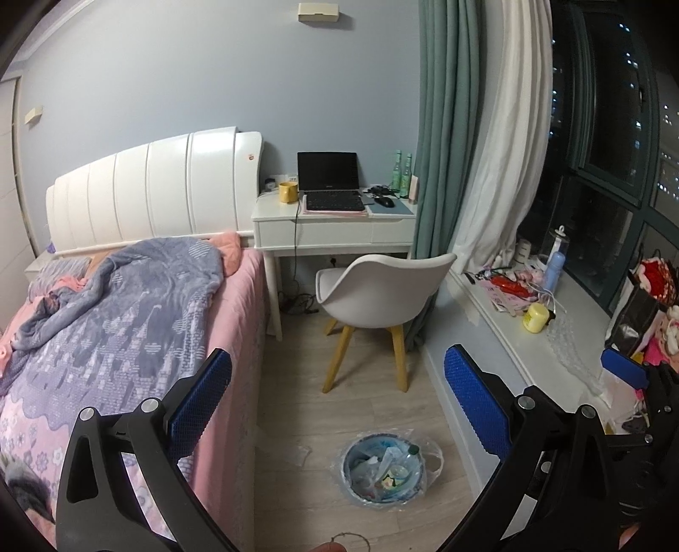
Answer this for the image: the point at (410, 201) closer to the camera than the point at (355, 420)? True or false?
false

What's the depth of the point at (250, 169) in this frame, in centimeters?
115.4 centimetres

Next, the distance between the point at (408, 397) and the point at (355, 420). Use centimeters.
29.3 centimetres

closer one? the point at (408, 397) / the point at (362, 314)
the point at (362, 314)

